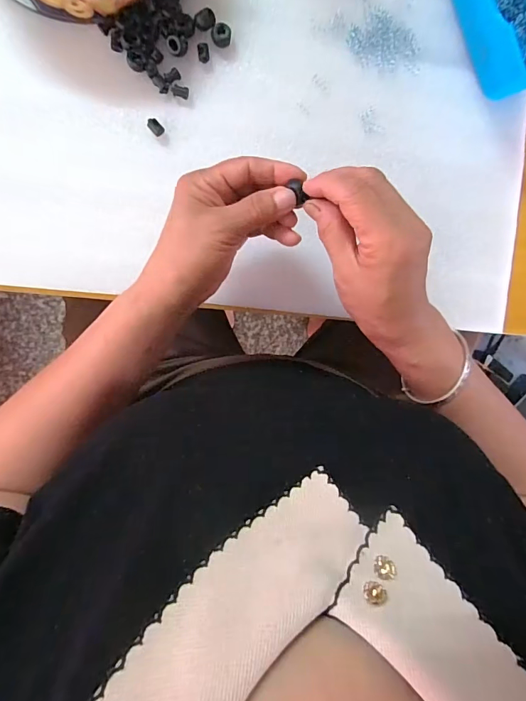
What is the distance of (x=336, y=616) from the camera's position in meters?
0.165

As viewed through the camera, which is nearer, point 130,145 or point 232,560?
point 232,560

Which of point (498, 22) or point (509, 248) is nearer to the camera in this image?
point (498, 22)

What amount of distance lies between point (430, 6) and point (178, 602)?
1.599ft

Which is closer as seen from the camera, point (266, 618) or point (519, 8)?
point (266, 618)

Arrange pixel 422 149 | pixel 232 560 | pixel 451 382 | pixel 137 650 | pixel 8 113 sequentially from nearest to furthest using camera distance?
1. pixel 137 650
2. pixel 232 560
3. pixel 451 382
4. pixel 8 113
5. pixel 422 149

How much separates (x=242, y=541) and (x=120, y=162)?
319 millimetres

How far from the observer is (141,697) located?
144mm

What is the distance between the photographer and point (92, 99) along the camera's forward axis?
32.8 centimetres

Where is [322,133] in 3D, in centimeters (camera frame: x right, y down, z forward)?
(5.6, -20.3, 34.9)

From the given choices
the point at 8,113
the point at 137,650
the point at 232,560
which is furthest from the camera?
the point at 8,113

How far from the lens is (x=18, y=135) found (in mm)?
330

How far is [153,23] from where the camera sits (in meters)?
0.309

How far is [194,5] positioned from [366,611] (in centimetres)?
43.4

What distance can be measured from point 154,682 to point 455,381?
9.58 inches

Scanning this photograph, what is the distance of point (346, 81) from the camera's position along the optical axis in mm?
341

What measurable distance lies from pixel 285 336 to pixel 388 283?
65.5 centimetres

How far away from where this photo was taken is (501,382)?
0.675 metres

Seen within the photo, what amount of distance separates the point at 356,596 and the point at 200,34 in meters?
0.410

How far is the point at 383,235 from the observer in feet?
0.735

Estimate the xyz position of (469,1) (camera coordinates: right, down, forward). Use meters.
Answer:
(0.182, -0.308, 0.312)

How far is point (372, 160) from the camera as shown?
35.6cm

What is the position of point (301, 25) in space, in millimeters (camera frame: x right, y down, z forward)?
(36, -295, 330)
